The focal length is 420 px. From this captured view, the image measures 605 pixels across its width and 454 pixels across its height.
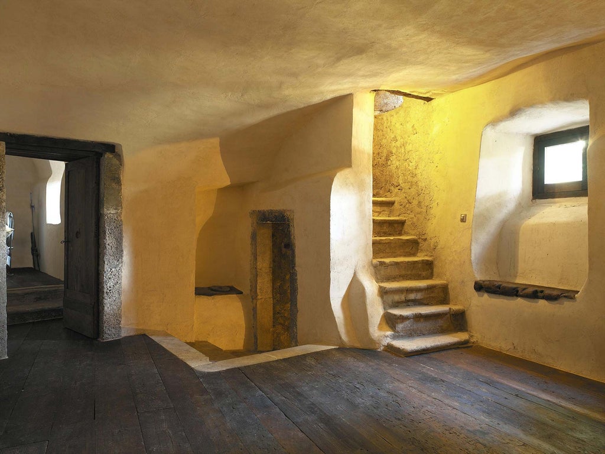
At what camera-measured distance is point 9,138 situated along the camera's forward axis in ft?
11.7

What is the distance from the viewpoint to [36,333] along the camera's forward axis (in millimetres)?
4242

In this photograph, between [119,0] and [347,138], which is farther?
[347,138]

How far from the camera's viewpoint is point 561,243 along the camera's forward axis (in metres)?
3.39

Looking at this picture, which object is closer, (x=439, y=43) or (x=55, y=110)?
(x=439, y=43)

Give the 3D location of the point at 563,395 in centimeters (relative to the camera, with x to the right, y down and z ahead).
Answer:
(164, 106, 263)

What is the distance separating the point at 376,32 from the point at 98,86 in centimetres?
204

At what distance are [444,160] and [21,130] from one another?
3836mm

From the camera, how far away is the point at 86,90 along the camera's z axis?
124 inches

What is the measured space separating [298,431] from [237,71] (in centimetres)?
244

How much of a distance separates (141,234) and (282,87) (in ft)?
6.82

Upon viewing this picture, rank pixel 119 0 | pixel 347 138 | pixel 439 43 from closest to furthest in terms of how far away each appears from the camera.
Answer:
pixel 119 0 → pixel 439 43 → pixel 347 138

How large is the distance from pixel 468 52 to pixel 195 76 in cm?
197

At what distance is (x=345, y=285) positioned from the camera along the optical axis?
381 cm

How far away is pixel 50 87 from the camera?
3037 millimetres

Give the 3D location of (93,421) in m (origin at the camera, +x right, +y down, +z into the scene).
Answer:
(-1.15, 1.07, 2.30)

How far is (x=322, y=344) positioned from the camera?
3799 millimetres

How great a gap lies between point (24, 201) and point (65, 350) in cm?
577

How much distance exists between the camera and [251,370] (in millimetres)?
3107

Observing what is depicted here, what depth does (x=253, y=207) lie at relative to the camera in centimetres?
551

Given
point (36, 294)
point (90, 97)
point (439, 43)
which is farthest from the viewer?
point (36, 294)

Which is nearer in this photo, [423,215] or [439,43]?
[439,43]

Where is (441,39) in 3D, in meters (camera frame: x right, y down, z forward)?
(0.89, -1.20, 2.68)
